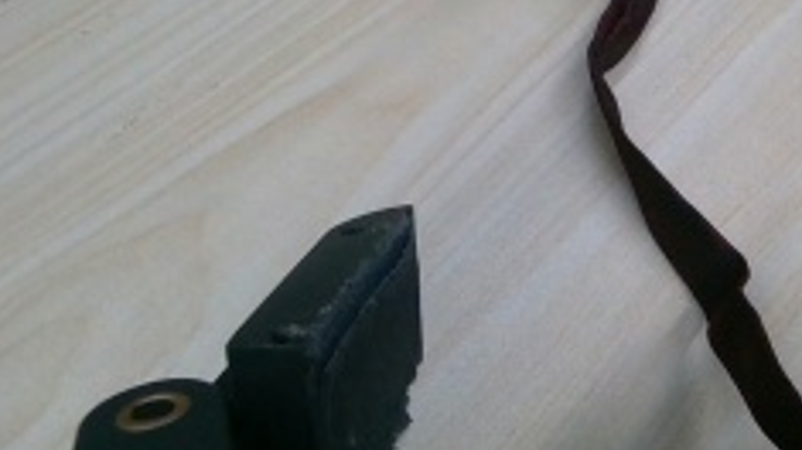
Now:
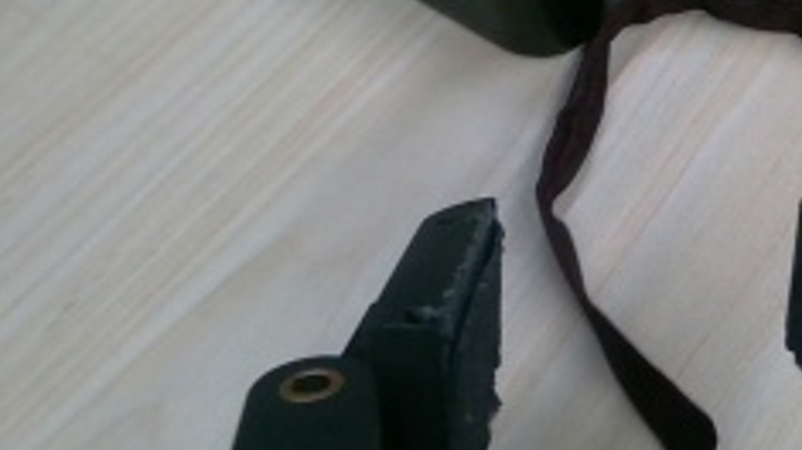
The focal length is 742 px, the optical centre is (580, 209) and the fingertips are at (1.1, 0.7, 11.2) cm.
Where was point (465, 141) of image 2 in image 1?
[521, 21]
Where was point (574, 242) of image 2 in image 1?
[620, 112]
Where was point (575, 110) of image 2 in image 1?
out of view
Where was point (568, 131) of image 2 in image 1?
[622, 10]
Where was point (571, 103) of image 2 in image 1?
out of view
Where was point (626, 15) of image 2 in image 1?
out of view
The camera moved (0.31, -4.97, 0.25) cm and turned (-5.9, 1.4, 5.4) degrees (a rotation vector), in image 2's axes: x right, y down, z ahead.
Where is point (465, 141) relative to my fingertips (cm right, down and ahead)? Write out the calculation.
Match in image 1: (521, 21)
Lens distortion: small
With the camera's turn undone = (521, 21) rotated by (5.9, -1.4, -5.4) degrees = (479, -56)
Disparity in y = -56 − 141 = -197 px
Pixels from centre = -56 − 209 = -265 px
Depth = (focal length × move down − pixels from centre × move ahead) ÷ disparity = (742 × (-4.97) − (-265) × 0.25) ÷ (-197) = (-3687.74 − (-66.25)) ÷ (-197) = -3621.49 ÷ (-197) = 18.4 cm
Right of the camera = (x − centre x) × depth ÷ focal length = (465 − 580) × 18.4 ÷ 742 = -2.9 cm
Down from the camera = (y − centre y) × depth ÷ focal length = (141 − 209) × 18.4 ÷ 742 = -1.7 cm
Offset = (right, down, depth) − fingertips = (-2.9, -1.7, 18.4) − (1.1, 0.7, 11.2) = (-4.0, -2.4, 7.2) cm
Between the fingers? no
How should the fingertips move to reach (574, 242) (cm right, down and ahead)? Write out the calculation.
Match in image 1: (620, 112)
Lens distortion: small
With the camera's turn undone = (620, 112) rotated by (5.9, -1.4, -5.4) degrees = (589, 31)
Disparity in y = 31 − 242 = -211 px
Pixels from centre = 31 − 209 = -178 px
Depth = (focal length × move down − pixels from centre × move ahead) ÷ disparity = (742 × (-4.97) − (-178) × 0.25) ÷ (-211) = (-3687.74 − (-44.5)) ÷ (-211) = -3643.24 ÷ (-211) = 17.3 cm
Right of the camera = (x − centre x) × depth ÷ focal length = (574 − 580) × 17.3 ÷ 742 = -0.1 cm
Down from the camera = (y − centre y) × depth ÷ focal length = (242 − 209) × 17.3 ÷ 742 = 0.8 cm
Offset = (right, down, depth) − fingertips = (-0.1, 0.8, 17.3) − (1.1, 0.7, 11.2) = (-1.2, 0.1, 6.1) cm
Between the fingers? no
